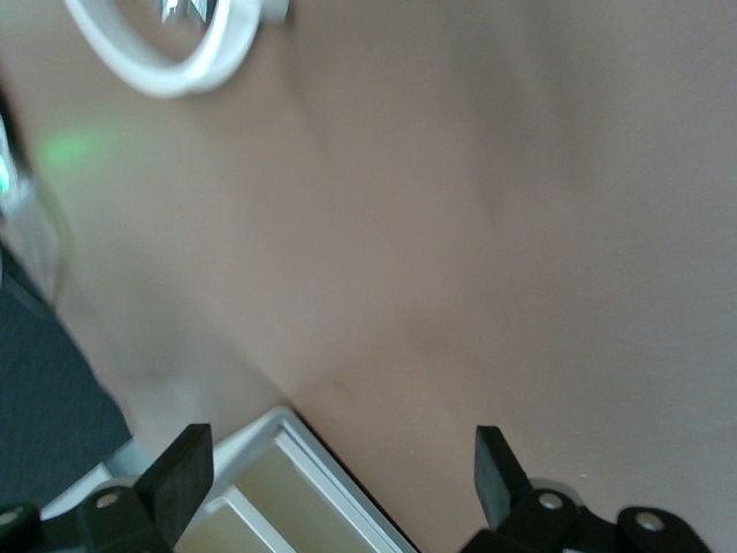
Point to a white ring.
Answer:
[162,59]

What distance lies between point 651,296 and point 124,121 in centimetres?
38.0

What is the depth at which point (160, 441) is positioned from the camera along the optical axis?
66.4 cm

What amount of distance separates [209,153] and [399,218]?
0.154m

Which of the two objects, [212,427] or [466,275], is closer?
[466,275]

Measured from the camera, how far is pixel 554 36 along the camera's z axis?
0.179 metres

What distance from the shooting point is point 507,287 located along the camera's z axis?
0.796 feet

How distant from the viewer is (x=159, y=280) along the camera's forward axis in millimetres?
438

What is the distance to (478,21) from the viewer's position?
0.624ft

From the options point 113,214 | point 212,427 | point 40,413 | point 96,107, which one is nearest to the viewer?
point 96,107

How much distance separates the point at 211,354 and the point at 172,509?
0.348 meters

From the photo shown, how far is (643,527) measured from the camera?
9.4cm

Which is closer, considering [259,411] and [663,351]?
[663,351]

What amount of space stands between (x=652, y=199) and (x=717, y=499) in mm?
171

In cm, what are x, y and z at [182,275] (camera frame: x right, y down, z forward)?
(-17.5, -0.5, 41.1)

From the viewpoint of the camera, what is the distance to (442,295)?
268 millimetres

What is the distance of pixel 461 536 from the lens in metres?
0.374

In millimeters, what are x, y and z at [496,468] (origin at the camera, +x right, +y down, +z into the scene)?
(34, 52, 123)
